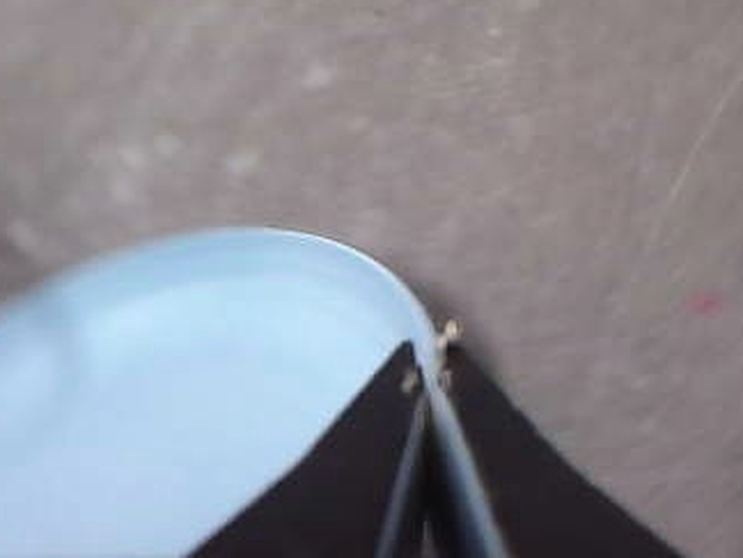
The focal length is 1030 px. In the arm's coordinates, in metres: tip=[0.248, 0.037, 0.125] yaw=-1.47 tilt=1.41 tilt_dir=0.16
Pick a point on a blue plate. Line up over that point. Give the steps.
Blue plate: at (136, 400)
Spot straight below the gripper: below the image
Offset right in the image: about -0.133 m
Offset up in the image: about 0.142 m
Image right, in the arm's axes = (cos(yaw), sin(yaw)) = (cos(-1.47), sin(-1.47)) = (0.101, -0.995)
Image up, in the arm's axes = (-sin(yaw), cos(yaw)) = (0.995, 0.101)
Move = offset right * image right + offset up * image up = -0.133 * (0.101, -0.995) + 0.142 * (0.995, 0.101) = (0.128, 0.147) m
Target = tip + move = (0.248, 0.037) + (0.128, 0.147) = (0.376, 0.184) m
Distance to move = sqrt(0.128^2 + 0.147^2) = 0.195 m
Lined up to begin with (within 0.02 m)? 0.195 >= 0.02, so no
